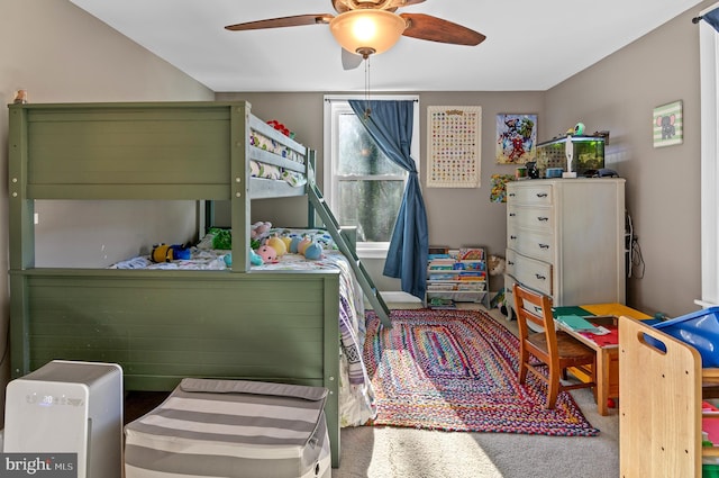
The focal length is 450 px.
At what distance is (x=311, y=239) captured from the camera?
4117 mm

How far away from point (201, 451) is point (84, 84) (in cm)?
228

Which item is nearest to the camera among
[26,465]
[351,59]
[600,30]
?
[26,465]

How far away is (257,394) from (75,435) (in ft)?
1.91

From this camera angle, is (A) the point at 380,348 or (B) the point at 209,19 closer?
(B) the point at 209,19

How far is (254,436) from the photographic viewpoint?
1.42m

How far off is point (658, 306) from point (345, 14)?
274 cm

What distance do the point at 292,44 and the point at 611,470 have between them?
3.11 m

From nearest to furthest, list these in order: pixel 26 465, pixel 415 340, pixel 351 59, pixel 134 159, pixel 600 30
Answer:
pixel 26 465 → pixel 134 159 → pixel 351 59 → pixel 600 30 → pixel 415 340

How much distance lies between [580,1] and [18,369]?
3.34 m

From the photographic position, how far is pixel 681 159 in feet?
9.00

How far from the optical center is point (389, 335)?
3.71 meters

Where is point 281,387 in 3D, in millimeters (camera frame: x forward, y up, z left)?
(1742, -569, 300)

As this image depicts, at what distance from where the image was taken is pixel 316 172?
4.73m

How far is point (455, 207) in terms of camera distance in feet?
15.6

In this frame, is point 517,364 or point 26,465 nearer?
point 26,465

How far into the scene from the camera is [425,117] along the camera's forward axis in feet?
15.4

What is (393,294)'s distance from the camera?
4.79m

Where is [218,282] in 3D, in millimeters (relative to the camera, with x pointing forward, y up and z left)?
(1903, -184, 591)

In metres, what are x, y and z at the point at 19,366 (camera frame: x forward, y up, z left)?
(1.95, -0.54, 1.46)

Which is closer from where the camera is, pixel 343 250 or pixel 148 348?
pixel 148 348

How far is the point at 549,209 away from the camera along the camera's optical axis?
3.22 m

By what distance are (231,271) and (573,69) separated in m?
3.48
